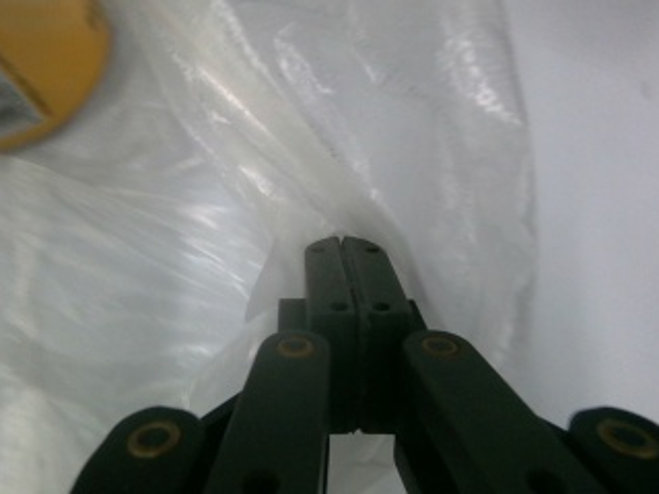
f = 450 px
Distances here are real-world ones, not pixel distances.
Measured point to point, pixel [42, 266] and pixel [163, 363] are 4.1 centimetres apart.
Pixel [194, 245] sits 11.4 centimetres from the camera.
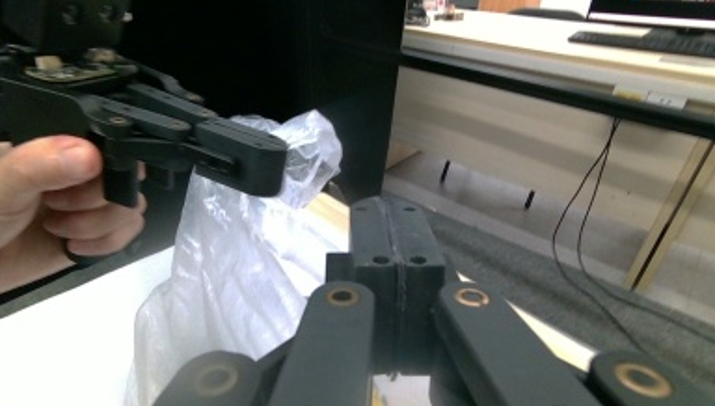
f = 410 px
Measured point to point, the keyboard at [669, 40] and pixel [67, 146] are 173.3 centimetres apart.
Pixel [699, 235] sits 128.7 centimetres from the camera.
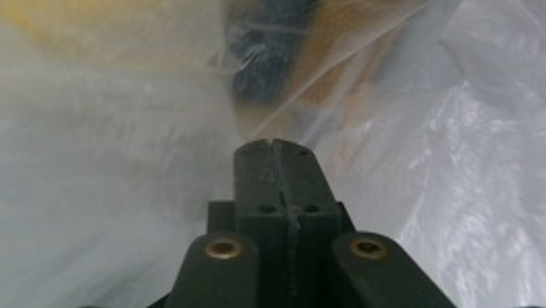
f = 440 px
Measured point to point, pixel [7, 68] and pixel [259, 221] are 8.9 centimetres apart.
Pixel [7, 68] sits 11.0 centimetres from the camera.
